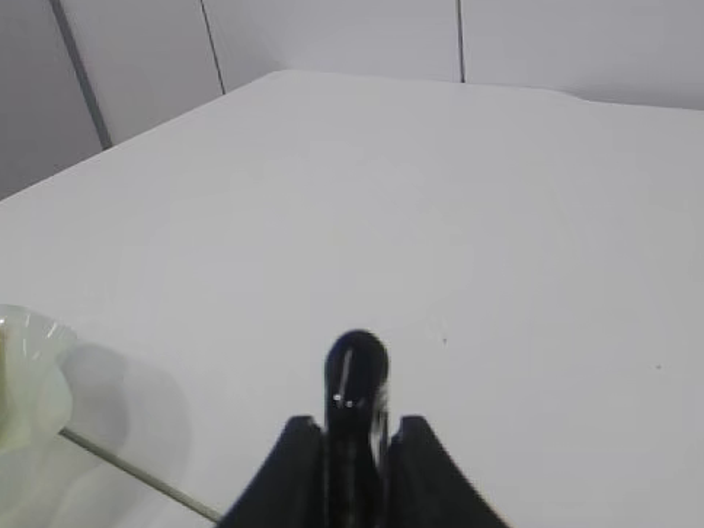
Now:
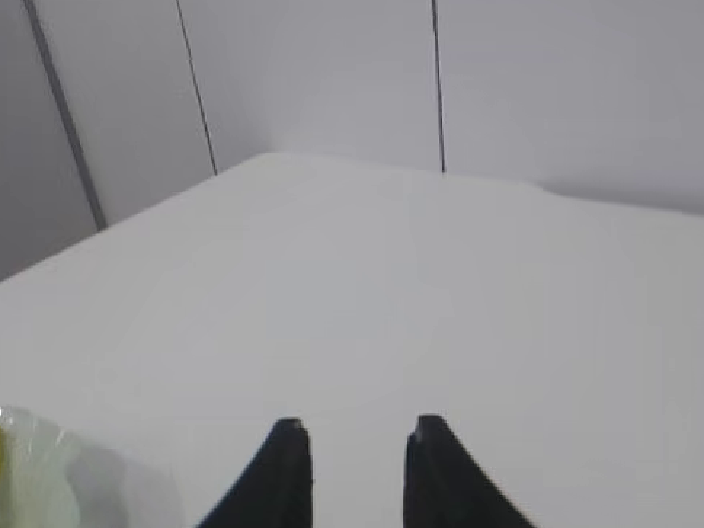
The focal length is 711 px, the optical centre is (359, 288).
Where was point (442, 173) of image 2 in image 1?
[461, 85]
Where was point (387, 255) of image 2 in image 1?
[401, 163]
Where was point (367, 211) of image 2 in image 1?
[380, 123]
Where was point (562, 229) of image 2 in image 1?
[587, 132]
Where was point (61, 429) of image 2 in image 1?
[54, 322]
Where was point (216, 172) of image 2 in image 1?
[224, 91]
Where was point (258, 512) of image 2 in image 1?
on the gripper
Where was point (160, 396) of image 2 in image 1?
[163, 300]
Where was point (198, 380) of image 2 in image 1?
[202, 285]
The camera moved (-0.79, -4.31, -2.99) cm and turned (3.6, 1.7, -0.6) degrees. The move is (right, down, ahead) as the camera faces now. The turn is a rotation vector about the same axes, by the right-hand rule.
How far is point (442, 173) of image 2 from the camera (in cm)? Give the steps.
In image 1: (461, 85)
Lens distortion: small
With the camera's turn undone = (461, 85) rotated by (-3.6, -1.7, 0.6) degrees = (440, 134)
Disparity in y = 134 - 173 = -39 px
Pixels from centre = 134 - 288 = -154 px
Depth = (focal length * move down - pixels from centre * move ahead) / disparity = (711 * (-4.31) - (-154) * (-2.99)) / (-39) = (-3064.41 - 460.46) / (-39) = -3524.87 / (-39) = 90.4 cm
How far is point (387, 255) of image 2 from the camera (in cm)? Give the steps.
In image 1: (401, 163)
Lens distortion: small
With the camera's turn undone = (401, 163) rotated by (-3.6, -1.7, 0.6) degrees = (381, 209)
Disparity in y = 209 - 255 = -46 px
Pixels from centre = 209 - 288 = -79 px
Depth = (focal length * move down - pixels from centre * move ahead) / disparity = (711 * (-4.31) - (-79) * (-2.99)) / (-46) = (-3064.41 - 236.21) / (-46) = -3300.62 / (-46) = 71.8 cm
